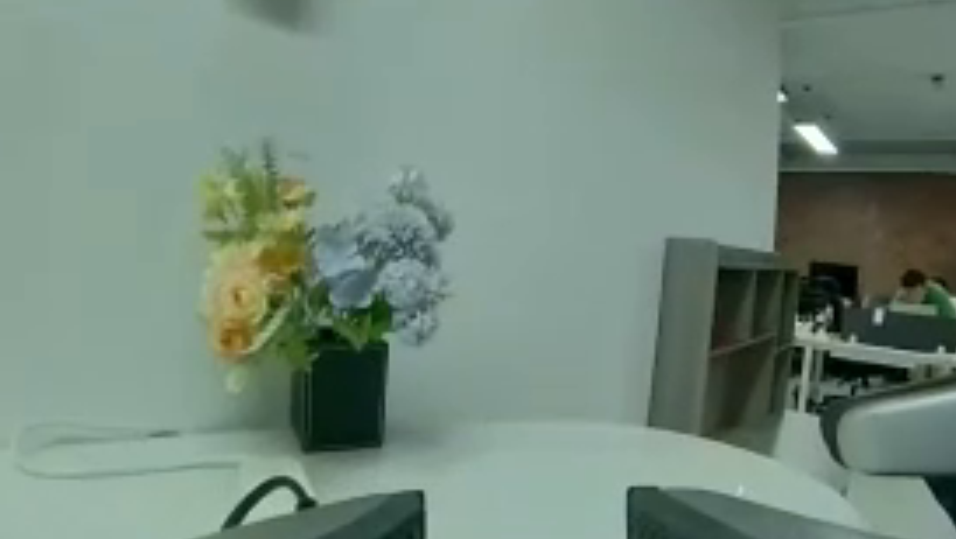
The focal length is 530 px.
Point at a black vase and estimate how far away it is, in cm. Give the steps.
Position in the image: (337, 404)
Edge pixels: (292, 399), (383, 399)
Apparent size = 383 - 292 = 91 px
True size ≈ 9.8 cm
Depth = focal length · true size / apparent size = 530 · 9.8 / 91 = 57.1 cm
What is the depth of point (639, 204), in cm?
122.2
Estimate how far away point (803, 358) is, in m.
3.550
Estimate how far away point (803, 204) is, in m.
5.186
